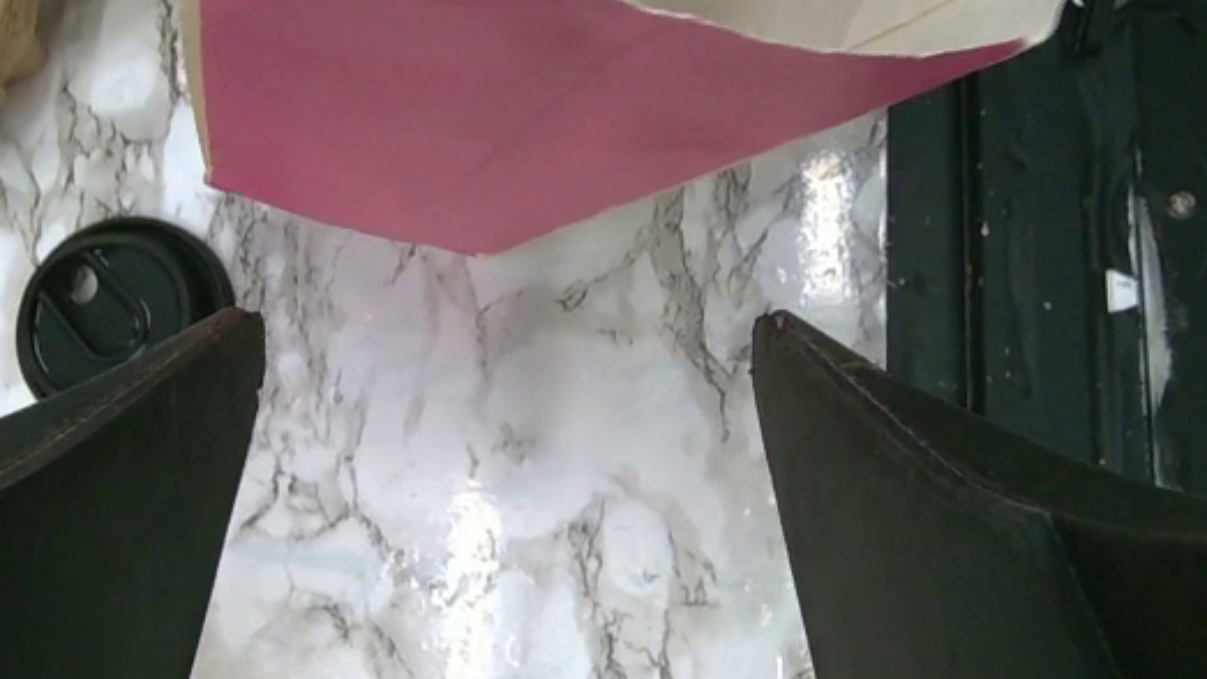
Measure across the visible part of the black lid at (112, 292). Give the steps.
True size ~ 8.2 cm
Opposite edges: (17, 343), (204, 243)
Size in pixels = sqrt((204 - 17)**2 + (343 - 243)**2) = 212 px
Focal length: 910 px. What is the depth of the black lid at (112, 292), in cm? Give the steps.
Distance from the camera = focal length * true size / size in pixels = 910 * 8.2 / 212 = 35.2 cm
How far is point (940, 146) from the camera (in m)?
0.37
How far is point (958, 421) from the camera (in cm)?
9.7
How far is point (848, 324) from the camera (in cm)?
35.5
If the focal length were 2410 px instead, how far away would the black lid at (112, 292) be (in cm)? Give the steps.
Distance from the camera = focal length * true size / size in pixels = 2410 * 8.2 / 212 = 93.2 cm
